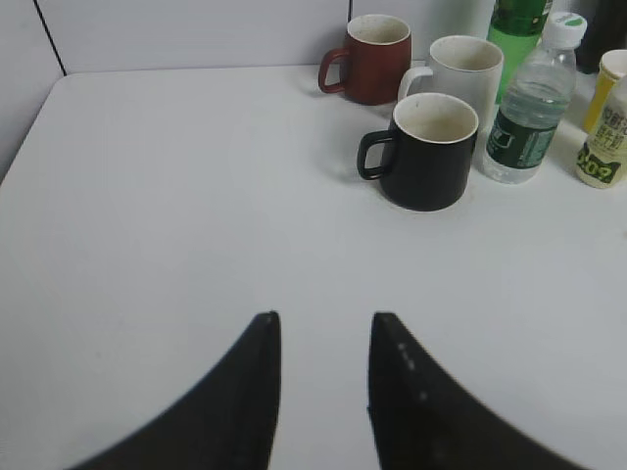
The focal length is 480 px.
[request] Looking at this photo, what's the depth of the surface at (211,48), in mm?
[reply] 663 mm
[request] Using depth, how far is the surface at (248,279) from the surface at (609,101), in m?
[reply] 0.386 m
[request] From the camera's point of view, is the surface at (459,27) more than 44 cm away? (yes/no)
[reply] yes
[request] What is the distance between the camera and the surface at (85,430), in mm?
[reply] 337 mm
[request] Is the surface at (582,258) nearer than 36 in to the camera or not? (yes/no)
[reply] yes
